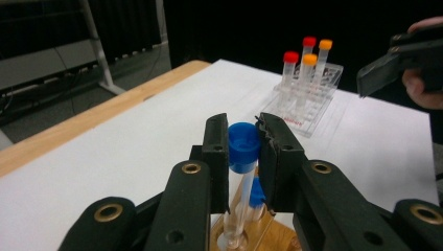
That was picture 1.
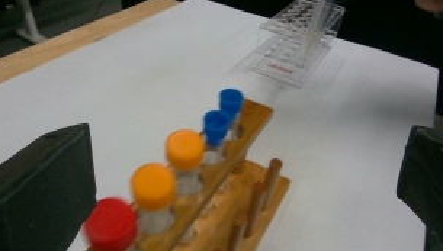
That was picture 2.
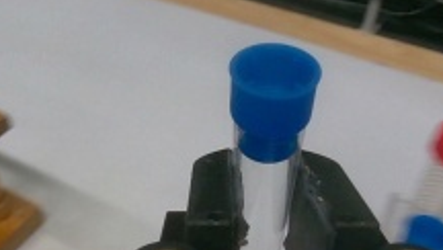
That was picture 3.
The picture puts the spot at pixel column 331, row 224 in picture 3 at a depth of 7.3 cm.
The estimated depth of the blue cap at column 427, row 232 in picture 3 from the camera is 14.2 cm.
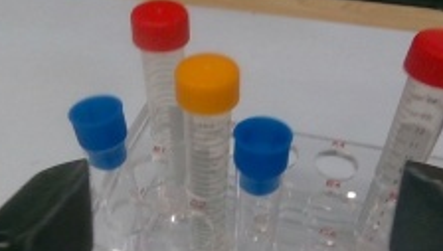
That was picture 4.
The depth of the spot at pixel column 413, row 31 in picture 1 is 21.2 cm.
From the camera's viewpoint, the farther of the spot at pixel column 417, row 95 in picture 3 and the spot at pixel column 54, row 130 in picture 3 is the spot at pixel column 417, row 95 in picture 3.
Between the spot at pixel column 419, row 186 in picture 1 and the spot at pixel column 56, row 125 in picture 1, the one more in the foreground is the spot at pixel column 419, row 186 in picture 1.
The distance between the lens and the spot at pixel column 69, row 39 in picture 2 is 54.2 cm.
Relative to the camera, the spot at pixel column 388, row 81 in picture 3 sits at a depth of 42.7 cm.
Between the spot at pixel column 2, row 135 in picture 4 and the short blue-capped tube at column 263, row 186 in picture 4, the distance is 22.1 cm.
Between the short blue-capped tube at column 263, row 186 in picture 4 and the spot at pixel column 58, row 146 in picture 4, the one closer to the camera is the short blue-capped tube at column 263, row 186 in picture 4.
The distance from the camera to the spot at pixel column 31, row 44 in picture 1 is 155.9 cm.
